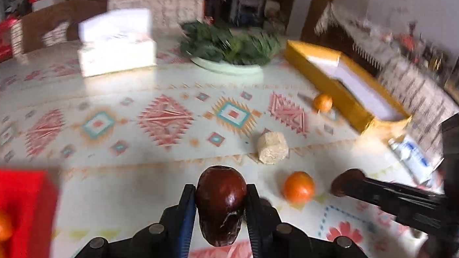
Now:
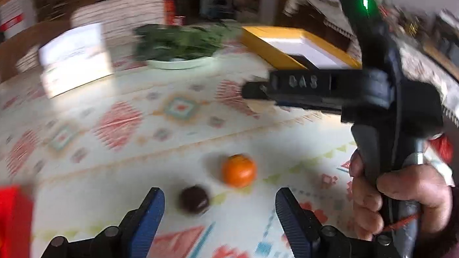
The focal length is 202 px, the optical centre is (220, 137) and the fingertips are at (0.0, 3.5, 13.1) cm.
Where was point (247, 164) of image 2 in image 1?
[308, 182]
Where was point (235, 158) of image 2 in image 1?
[297, 174]
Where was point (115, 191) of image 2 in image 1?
[165, 193]
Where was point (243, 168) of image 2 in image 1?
[303, 186]
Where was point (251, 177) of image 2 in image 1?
[309, 196]
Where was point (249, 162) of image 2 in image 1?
[310, 181]
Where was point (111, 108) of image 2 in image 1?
[156, 101]
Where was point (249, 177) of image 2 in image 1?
[307, 195]
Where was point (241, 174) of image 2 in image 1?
[300, 191]
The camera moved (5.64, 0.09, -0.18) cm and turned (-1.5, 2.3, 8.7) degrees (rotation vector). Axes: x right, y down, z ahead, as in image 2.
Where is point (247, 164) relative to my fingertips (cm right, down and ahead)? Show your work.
Same point in image 1: (308, 182)
Lens distortion: too large to triangulate
Estimated depth ≈ 18.3 cm
Right of the camera = (x − centre x) × depth / focal length = (247 − 220) × 18.3 / 202 = 2.4 cm
Down from the camera = (y − centre y) × depth / focal length = (164 − 137) × 18.3 / 202 = 2.4 cm
From the fingertips = (right, down, depth) − fingertips = (2.4, 2.4, 18.3) − (0.0, 3.5, 13.1) = (2.4, -1.1, 5.2) cm
Would closing now pinch that exact spot? no
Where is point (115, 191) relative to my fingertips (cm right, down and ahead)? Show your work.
Same point in image 1: (165, 193)
Lens distortion: too large to triangulate
Estimated depth ≈ 18.1 cm
Right of the camera ≈ -10.7 cm
Down from the camera ≈ 5.5 cm
From the fingertips = (right, down, depth) − fingertips = (-10.7, 5.5, 18.1) − (0.0, 3.5, 13.1) = (-10.7, 2.0, 5.0) cm
Would closing now pinch that exact spot? no
